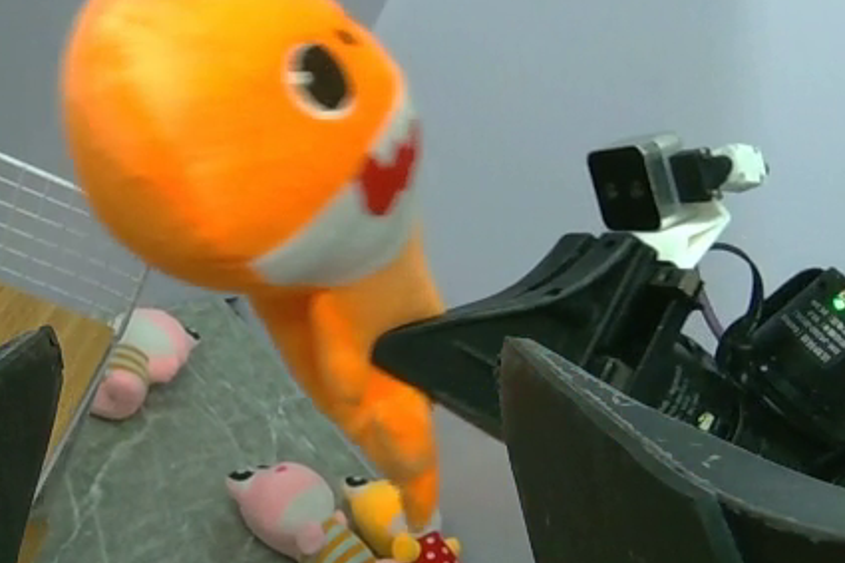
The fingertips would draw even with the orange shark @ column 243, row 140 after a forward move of 83 millimeters.
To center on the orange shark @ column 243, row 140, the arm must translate left.
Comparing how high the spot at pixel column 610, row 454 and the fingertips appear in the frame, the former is lower.
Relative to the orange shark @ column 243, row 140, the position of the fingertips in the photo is lower.
